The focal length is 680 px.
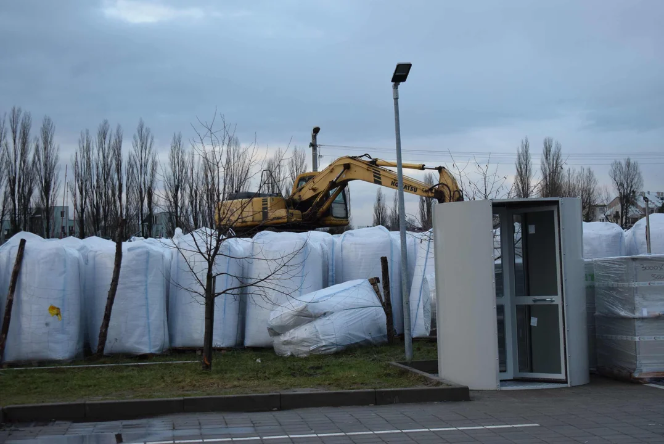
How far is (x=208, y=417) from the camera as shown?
777cm

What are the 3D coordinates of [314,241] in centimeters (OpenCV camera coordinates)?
(-41, 45, 1566)

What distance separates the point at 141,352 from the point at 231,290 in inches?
88.9

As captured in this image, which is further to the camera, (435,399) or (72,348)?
(72,348)

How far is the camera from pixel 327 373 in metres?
10.8

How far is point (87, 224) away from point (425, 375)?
3468 cm

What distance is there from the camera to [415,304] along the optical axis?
1464 cm

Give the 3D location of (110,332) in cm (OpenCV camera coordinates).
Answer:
(-439, 219, 1338)

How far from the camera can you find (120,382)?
1002 centimetres

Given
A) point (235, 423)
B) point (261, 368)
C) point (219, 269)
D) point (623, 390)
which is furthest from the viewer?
point (219, 269)

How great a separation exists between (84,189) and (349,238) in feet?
90.9

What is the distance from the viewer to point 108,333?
43.9ft

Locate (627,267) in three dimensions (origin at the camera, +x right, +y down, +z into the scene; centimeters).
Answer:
(415, 65, 952)

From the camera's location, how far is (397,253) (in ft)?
51.2

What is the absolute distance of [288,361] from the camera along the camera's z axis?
12648mm

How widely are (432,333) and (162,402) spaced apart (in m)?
7.64

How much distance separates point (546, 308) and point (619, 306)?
3.31ft

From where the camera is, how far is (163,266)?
45.5 feet

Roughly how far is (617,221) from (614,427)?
41157 millimetres

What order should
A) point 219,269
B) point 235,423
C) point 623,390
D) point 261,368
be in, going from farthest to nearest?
point 219,269, point 261,368, point 623,390, point 235,423

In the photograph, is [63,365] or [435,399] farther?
[63,365]

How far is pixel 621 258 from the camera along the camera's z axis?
970cm

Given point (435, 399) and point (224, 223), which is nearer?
point (435, 399)
